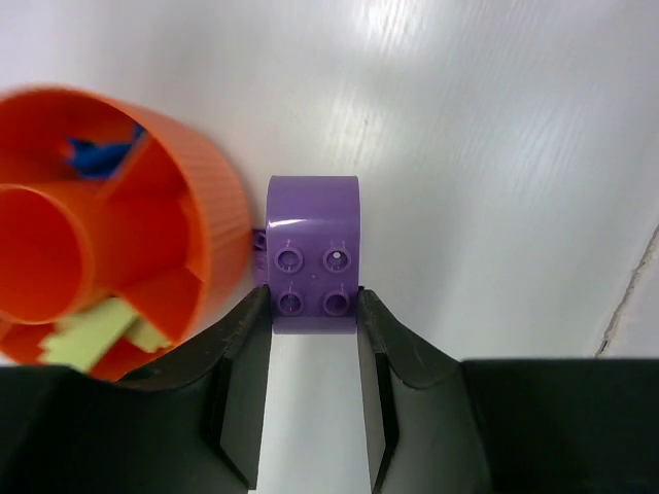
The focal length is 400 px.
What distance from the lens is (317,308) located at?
141 mm

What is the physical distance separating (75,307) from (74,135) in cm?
11.5

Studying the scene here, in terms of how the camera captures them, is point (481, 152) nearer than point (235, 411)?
No

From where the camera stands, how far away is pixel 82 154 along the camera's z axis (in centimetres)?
23.7

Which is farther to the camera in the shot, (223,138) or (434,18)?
(223,138)

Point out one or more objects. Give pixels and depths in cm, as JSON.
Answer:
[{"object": "purple brick", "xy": [313, 251], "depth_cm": 13.4}, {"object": "orange bowl", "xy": [211, 221], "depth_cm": 20.0}, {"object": "table", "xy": [623, 298], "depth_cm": 26.1}]

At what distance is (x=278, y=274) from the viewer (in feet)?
0.449

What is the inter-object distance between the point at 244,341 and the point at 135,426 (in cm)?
4.8

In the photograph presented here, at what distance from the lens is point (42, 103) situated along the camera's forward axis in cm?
20.4

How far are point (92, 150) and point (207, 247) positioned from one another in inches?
4.33

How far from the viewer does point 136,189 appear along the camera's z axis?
0.210 meters

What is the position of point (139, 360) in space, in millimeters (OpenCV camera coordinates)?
(-109, 64, 226)

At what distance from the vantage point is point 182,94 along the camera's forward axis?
0.267 meters

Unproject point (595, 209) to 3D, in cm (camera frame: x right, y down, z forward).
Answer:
(16.6, -2.4, 25.4)

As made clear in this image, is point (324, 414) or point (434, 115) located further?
point (324, 414)

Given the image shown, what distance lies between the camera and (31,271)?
0.201 m

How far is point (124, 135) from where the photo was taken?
9.41 inches

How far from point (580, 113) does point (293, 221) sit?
0.212 metres
